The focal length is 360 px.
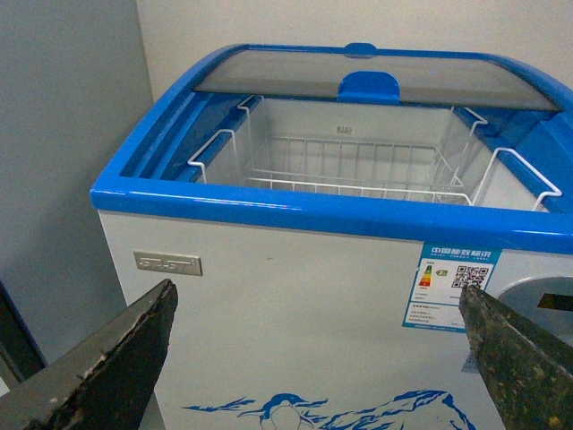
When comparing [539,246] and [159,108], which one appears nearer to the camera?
[539,246]

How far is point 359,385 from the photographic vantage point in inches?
16.06

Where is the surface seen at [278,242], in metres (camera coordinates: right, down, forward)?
(-0.007, 0.020, 0.320)

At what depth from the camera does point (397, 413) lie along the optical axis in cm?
43.0

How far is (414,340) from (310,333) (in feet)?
0.349

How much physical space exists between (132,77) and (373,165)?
0.574 meters

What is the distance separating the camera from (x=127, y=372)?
0.245 feet

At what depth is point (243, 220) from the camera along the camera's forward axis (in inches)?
12.25

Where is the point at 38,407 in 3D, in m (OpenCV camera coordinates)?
(-0.040, 0.030, 0.057)

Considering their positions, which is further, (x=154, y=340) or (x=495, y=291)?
(x=495, y=291)

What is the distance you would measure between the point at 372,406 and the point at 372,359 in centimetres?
8.9

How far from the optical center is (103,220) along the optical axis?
13.36 inches

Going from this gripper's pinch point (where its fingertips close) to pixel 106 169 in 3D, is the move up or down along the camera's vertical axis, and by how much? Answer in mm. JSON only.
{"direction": "up", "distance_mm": 70}

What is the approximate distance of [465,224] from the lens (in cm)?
28.8

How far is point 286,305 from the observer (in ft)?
1.171

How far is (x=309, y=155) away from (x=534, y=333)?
775mm

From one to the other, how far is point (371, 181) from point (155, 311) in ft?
2.628

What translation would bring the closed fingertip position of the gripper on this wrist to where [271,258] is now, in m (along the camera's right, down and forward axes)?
(-0.022, 0.014, 0.228)

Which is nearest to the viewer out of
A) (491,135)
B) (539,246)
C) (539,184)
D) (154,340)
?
(154,340)

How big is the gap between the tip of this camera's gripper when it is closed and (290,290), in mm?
249

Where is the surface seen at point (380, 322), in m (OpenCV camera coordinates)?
(0.093, 0.101, 0.352)

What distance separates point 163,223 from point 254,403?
0.911 feet

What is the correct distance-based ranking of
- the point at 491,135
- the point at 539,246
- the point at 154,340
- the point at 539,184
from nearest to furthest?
the point at 154,340 → the point at 539,246 → the point at 539,184 → the point at 491,135

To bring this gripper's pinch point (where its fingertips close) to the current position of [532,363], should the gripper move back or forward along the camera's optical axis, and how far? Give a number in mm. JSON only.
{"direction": "back", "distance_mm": 27}

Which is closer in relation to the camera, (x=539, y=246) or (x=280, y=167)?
(x=539, y=246)

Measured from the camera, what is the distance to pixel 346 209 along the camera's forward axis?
0.975ft

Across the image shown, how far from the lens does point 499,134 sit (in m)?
0.563
